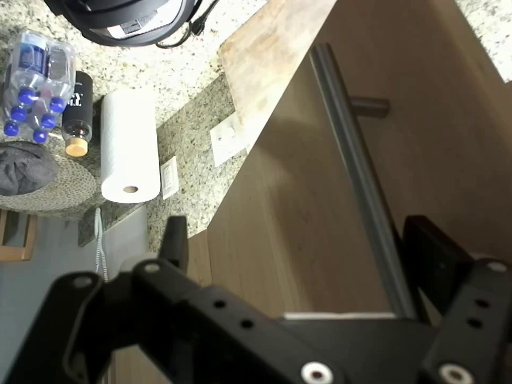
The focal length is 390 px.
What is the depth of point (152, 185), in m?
1.053
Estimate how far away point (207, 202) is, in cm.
103.1
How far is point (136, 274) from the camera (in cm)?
11.2
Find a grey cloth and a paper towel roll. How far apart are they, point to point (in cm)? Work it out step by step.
Grey cloth: at (10, 168), depth ≈ 106.9 cm
Paper towel roll: at (131, 179), depth ≈ 100.2 cm
Gap in the image plane ≈ 34.8 cm
Depth gap = 106.9 − 100.2 = 6.7 cm
Straight-line distance = √(gap in the image plane² + depth gap²) = √(34.8² + 6.7²) = 35.4 cm
